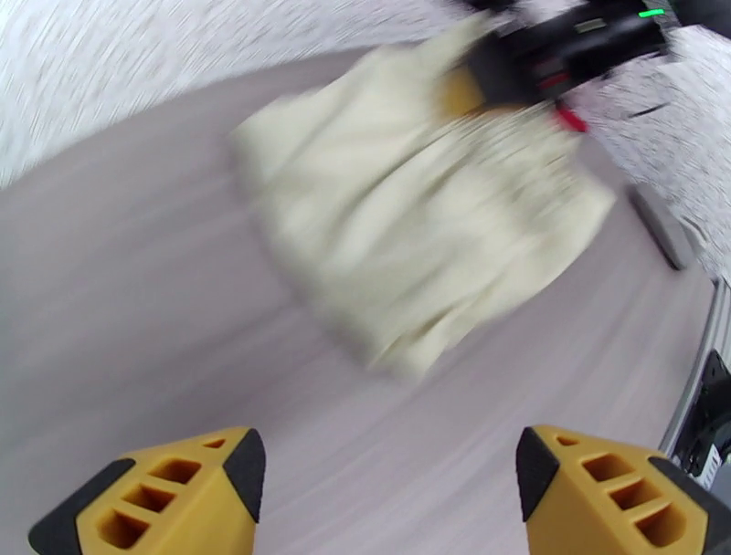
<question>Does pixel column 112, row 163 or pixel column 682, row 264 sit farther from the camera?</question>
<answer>Pixel column 682, row 264</answer>
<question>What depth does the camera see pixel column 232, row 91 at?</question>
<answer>Roughly 448 mm</answer>
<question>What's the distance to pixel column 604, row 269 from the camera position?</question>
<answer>Roughly 428 mm</answer>
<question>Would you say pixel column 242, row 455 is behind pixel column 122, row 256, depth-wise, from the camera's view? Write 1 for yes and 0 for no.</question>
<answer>0</answer>
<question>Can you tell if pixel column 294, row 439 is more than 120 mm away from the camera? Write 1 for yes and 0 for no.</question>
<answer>1</answer>
